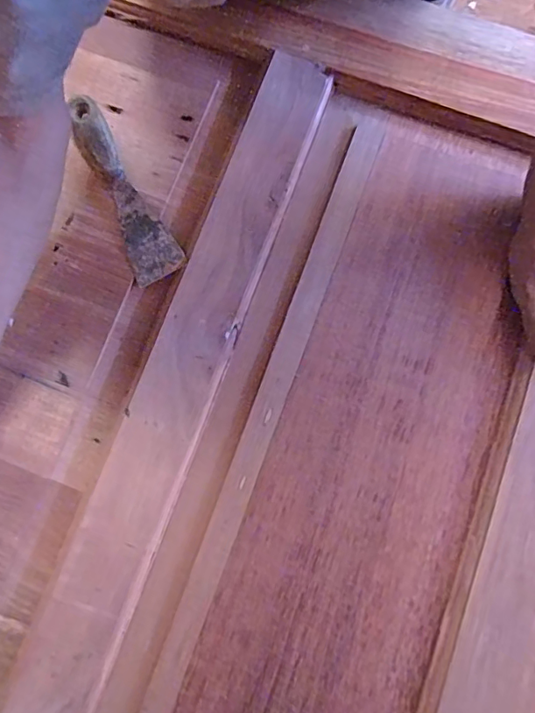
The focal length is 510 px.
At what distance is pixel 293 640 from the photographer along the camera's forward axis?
0.431m

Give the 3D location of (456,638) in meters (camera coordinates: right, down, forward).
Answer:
(0.142, 0.214, 0.443)

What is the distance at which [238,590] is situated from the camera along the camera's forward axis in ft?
1.406

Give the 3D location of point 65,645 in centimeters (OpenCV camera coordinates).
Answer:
(-15.9, 22.1, 40.5)

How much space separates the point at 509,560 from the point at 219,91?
47.2 centimetres

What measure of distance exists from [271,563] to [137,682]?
5.42 inches

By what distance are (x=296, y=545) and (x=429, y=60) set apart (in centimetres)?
45.6

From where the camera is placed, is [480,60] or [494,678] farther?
[480,60]

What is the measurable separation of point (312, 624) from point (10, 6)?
0.463 metres

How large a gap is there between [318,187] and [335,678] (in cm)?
40.3

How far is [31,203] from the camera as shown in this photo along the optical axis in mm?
327

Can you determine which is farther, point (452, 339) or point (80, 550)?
point (452, 339)

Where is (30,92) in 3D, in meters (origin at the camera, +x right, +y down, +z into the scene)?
(-0.141, -0.157, 0.272)

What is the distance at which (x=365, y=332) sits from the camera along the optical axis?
1.492ft

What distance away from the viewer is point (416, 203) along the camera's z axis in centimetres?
47.1

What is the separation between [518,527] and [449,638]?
4.02 inches

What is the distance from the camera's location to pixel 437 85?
477 millimetres

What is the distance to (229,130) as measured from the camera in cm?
46.5

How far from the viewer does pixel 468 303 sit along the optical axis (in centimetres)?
46.5

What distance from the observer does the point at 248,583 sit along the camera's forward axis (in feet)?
1.410
